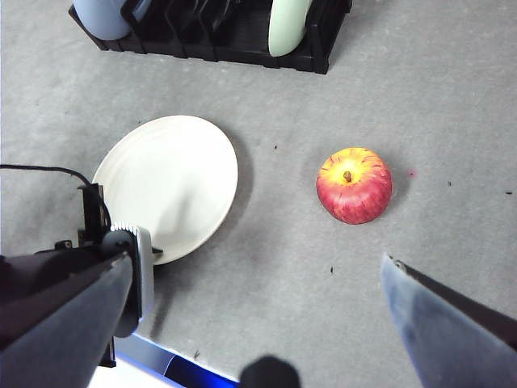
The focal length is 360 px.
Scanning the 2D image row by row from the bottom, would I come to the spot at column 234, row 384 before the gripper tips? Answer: Yes.
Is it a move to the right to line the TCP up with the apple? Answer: yes
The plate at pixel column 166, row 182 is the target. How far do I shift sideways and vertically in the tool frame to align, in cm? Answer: It's 12.8 centimetres to the left and 8.6 centimetres down in the gripper's frame.
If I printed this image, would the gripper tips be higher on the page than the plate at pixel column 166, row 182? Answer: No.
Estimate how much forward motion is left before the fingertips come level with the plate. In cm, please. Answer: Roughly 33.2 centimetres.
